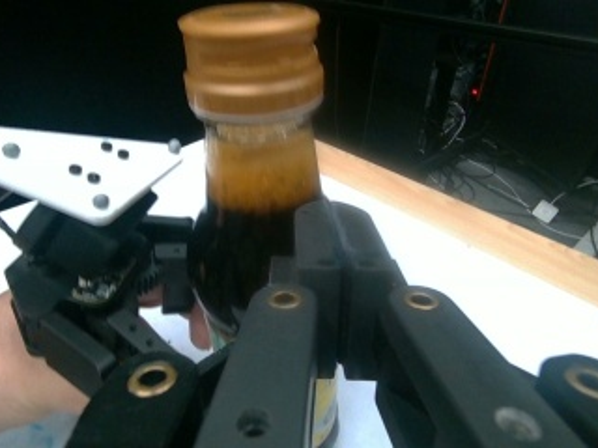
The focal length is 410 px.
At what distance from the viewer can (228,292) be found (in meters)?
0.145

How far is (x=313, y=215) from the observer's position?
0.101 metres

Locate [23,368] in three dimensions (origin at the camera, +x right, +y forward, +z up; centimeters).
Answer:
(-10.9, 15.8, -5.7)

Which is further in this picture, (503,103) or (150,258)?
(503,103)

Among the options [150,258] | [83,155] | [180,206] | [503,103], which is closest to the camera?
[83,155]

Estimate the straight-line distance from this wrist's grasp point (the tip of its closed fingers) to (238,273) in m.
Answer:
0.043

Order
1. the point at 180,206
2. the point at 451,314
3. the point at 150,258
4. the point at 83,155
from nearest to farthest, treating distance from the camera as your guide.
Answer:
the point at 451,314 < the point at 83,155 < the point at 150,258 < the point at 180,206

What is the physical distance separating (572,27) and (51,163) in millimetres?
1875

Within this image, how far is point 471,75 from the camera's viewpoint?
1721 mm

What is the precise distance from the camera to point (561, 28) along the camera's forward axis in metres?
1.518

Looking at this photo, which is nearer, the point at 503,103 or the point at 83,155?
the point at 83,155

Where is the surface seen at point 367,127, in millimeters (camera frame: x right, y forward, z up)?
(258, 1542, 365)

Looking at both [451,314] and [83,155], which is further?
[83,155]

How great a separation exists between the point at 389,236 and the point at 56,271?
32.5cm

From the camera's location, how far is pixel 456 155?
184.9cm

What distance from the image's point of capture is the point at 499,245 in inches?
16.93

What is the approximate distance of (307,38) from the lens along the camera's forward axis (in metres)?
0.111

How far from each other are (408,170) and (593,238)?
2.188 ft

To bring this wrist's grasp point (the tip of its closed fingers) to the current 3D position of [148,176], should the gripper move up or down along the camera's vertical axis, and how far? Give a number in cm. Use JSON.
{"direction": "up", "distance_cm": 2.5}

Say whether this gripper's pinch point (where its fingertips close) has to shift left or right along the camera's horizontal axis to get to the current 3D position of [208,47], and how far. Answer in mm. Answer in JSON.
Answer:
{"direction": "left", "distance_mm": 32}

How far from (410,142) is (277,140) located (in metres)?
1.513

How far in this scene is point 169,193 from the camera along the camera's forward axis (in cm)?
48.5

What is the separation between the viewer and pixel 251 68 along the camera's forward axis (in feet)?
0.353

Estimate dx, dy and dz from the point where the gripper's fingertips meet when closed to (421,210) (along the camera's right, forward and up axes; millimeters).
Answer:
(137, 369, 23)

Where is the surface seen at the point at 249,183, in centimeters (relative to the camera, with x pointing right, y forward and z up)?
(-1.6, 12.8, 1.3)

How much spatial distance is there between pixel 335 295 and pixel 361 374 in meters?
0.019

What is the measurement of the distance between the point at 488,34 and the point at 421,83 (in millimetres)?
469
